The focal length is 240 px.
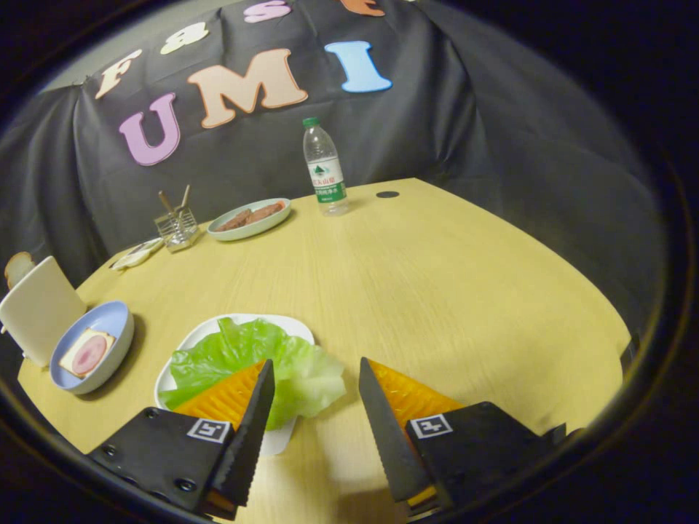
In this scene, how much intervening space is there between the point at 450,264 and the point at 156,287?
500 mm

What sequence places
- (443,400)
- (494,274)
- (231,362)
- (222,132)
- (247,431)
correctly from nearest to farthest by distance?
(247,431)
(443,400)
(231,362)
(494,274)
(222,132)

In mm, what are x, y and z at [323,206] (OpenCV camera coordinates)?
(-53, -136, 492)

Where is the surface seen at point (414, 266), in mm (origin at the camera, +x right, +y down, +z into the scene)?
(82, 5, 292)

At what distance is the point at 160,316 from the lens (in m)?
0.26

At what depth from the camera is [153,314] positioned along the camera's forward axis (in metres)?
0.27

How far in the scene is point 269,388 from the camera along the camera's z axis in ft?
0.38

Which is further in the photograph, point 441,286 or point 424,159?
point 424,159

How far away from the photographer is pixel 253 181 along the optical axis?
29.59 inches

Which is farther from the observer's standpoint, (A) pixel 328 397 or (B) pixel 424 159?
(B) pixel 424 159

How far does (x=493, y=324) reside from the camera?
187 mm

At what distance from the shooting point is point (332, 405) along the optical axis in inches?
5.69

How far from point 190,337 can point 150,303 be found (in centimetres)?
19.3

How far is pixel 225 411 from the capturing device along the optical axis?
3.03 inches

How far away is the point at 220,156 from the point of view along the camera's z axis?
0.68 meters

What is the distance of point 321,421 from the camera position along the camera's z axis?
0.13 metres

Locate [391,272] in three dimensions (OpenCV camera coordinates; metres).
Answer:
(0.051, 0.014, 0.287)

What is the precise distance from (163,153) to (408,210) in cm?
90.1

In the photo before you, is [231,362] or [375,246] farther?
[375,246]

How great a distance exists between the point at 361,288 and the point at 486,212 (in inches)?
13.14

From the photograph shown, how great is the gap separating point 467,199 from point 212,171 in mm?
960

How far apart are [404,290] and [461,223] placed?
0.716 feet

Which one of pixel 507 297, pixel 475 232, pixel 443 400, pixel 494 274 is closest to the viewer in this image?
pixel 443 400
